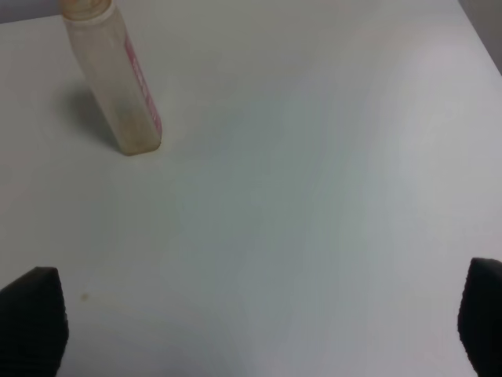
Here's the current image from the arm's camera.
**Question:** Report the depth value at the bottle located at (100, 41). (Unit: cm) Just the number.
**Answer:** 33.2

**Question:** What's the lateral misalignment of the bottle relative to the jaws (cm)?
**Answer:** left: 10.8

